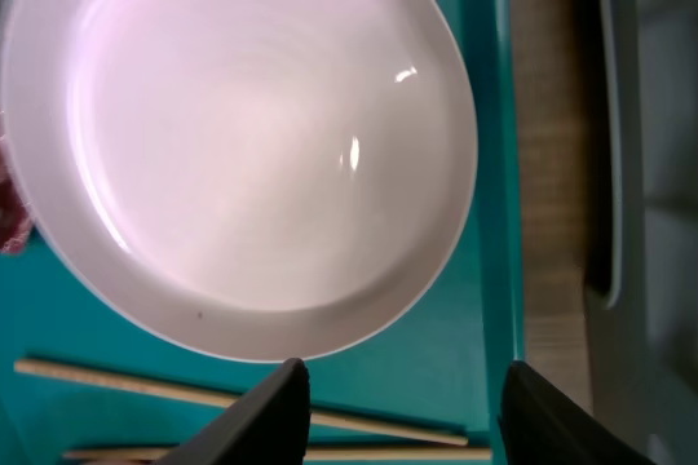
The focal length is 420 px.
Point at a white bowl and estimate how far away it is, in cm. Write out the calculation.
Position in the image: (242, 131)
Endpoints: (18, 180), (473, 180)
Size in pixels = 473 - 18 = 455 px
Real size: about 18.2 cm
Depth = focal length * real size / size in pixels = 420 * 18.2 / 455 = 16.8 cm
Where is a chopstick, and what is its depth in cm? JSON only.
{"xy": [35, 367], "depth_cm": 22.1}
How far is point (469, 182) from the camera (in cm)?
15.6
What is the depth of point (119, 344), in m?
0.215
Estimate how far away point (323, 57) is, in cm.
16.1
